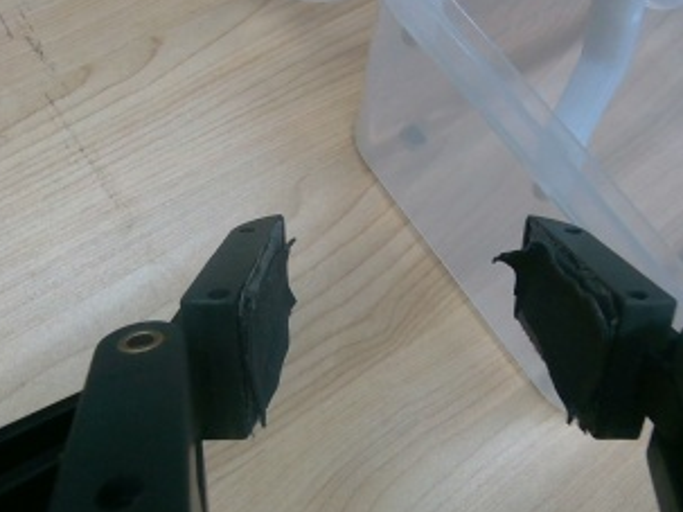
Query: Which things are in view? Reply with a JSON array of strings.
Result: ["black gripper jaws", "translucent plastic container", "pale curved tube-like object", "light wood-grain surface"]
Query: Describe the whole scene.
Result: The view looks down past two black gripper jaws with ragged dark padding on their inner faces. Below them is a light wood-grain surface with some dark marks at the upper left. A clear plastic container stands on the right, with a pale, curved, tube-like object showing at the upper right.
Query: What is the depth value of the spot at pixel (488, 156)? Reply in plain English.
Result: The camera is 147 millimetres from the spot at pixel (488, 156).
Query: Is the spot at pixel (228, 276) nearer the camera than the box at (479, 161), or is it the reverse? Reply in plain English.
Result: The spot at pixel (228, 276) is nearer the lens.
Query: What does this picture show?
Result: A black two-jaw gripper is held open above a wood-grain surface, next to a translucent plastic container.
Query: i need the depth for the spot at pixel (303, 362)
Reply in plain English.
Result: About 193 millimetres.
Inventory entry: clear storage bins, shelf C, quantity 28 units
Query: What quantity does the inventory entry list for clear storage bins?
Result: 28 units
Query: does the spot at pixel (636, 456) sit closer to the lens than the spot at pixel (23, 472) does
Result: No.
